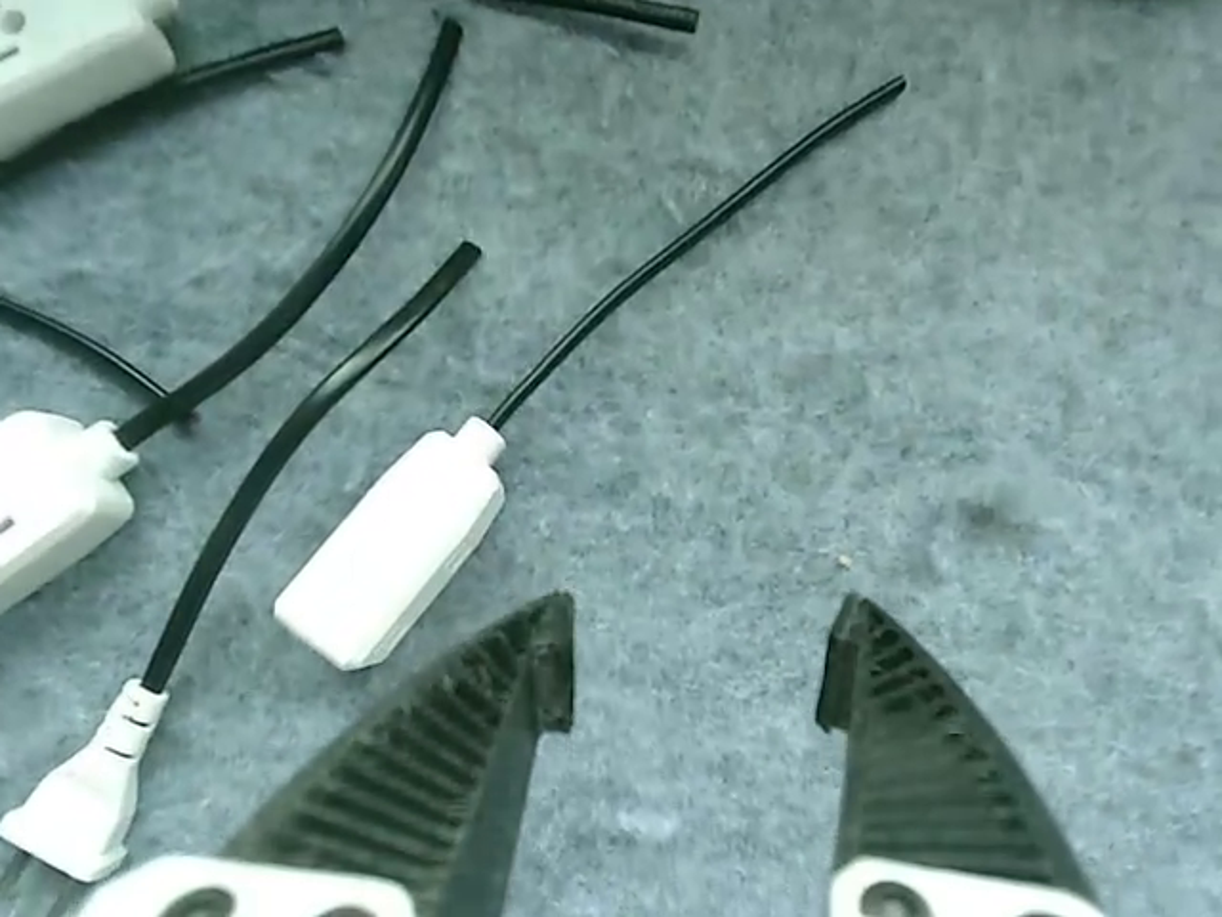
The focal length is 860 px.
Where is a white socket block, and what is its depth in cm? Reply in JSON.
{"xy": [392, 545], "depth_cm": 17.1}
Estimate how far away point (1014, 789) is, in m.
0.090
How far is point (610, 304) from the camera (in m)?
0.201
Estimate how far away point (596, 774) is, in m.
0.194
